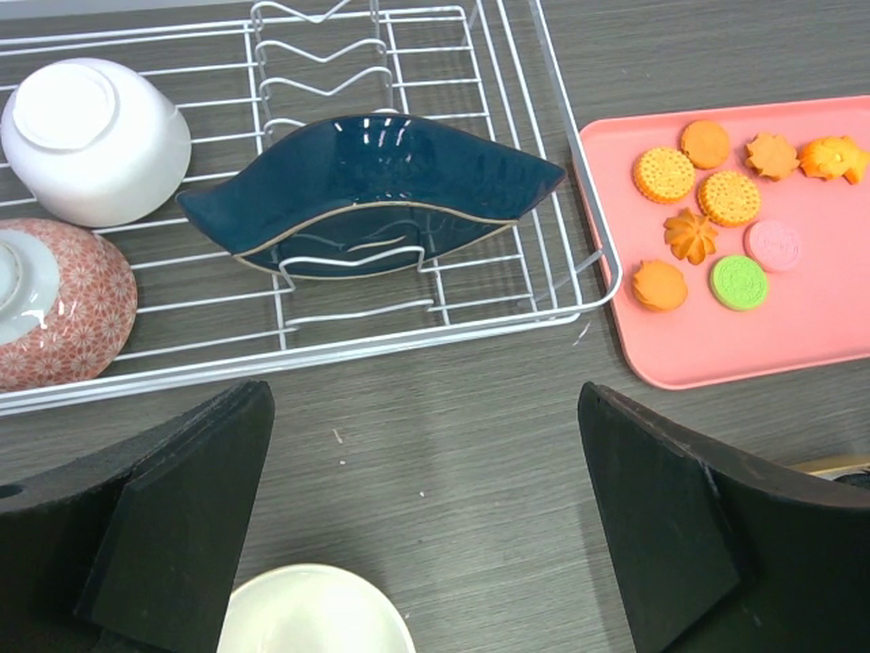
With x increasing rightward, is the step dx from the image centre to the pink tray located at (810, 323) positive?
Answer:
yes
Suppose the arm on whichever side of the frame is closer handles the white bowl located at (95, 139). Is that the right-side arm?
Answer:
no
